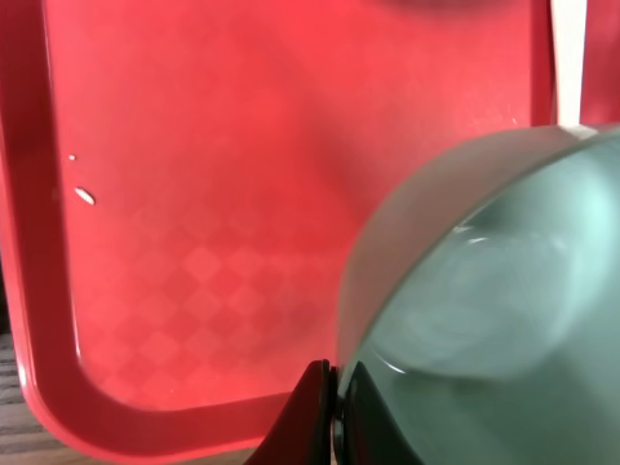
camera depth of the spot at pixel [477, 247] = 128 mm
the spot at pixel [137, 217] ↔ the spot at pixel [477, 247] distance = 121 mm
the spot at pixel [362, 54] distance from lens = 169 mm
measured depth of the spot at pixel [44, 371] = 153 mm
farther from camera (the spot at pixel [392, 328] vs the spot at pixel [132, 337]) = the spot at pixel [132, 337]
